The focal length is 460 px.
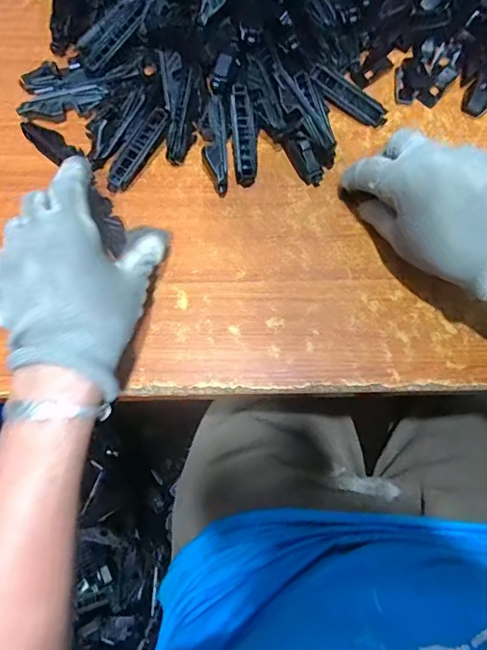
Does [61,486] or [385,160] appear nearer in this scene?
[61,486]

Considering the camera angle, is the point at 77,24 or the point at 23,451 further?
the point at 77,24

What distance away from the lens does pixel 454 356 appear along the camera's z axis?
1.147 ft

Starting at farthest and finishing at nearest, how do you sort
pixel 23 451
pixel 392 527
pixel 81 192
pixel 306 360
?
pixel 392 527, pixel 306 360, pixel 81 192, pixel 23 451

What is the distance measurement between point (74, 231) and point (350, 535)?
1.036 ft

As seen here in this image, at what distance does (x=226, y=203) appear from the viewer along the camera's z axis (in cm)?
38.8

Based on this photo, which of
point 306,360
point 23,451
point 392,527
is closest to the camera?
point 23,451

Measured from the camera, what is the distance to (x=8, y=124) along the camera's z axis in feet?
1.34

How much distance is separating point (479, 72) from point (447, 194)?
0.20 meters

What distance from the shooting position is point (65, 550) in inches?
10.35

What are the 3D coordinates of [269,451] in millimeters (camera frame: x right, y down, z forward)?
(24, 117, 424)

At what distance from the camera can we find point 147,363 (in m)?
0.35

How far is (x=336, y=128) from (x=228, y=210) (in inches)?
5.00

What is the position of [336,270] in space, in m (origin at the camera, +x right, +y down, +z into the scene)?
(0.075, -0.044, 0.369)

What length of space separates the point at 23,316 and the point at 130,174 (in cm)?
16.4

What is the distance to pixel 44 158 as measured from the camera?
39.9 cm

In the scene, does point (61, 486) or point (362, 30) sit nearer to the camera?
point (61, 486)

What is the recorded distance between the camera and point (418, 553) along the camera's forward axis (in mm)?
351

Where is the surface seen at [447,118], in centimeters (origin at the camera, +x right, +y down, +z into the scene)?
(18.4, -18.6, 41.4)

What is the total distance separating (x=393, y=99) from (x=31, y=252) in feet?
1.11

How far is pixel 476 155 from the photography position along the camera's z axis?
30.3cm

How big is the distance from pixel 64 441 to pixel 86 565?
0.44 m

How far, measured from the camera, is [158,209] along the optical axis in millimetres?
385
